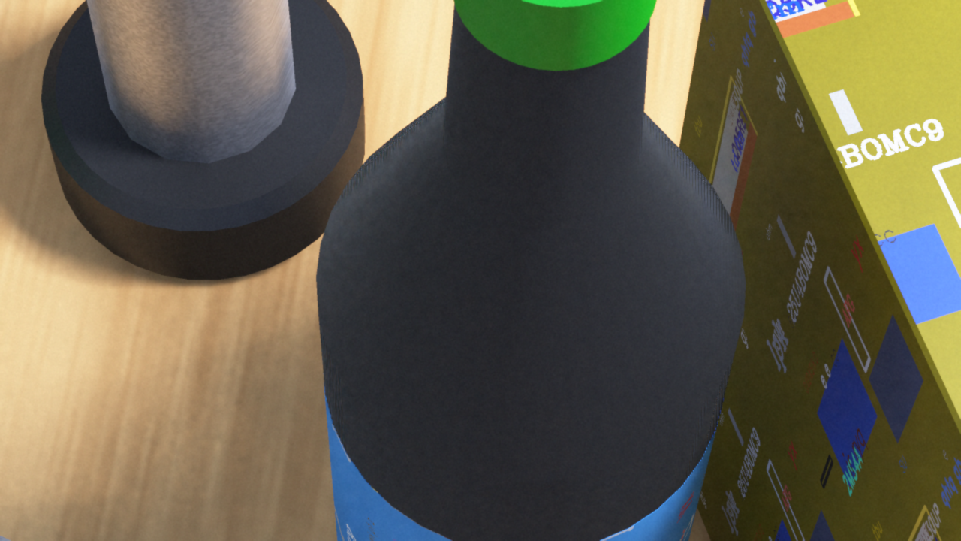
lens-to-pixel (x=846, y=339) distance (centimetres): 48.9
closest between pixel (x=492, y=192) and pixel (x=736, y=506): pixel (x=492, y=192)
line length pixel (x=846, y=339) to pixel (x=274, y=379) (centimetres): 21.4
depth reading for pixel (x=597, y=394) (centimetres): 44.5
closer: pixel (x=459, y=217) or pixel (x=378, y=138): pixel (x=459, y=217)
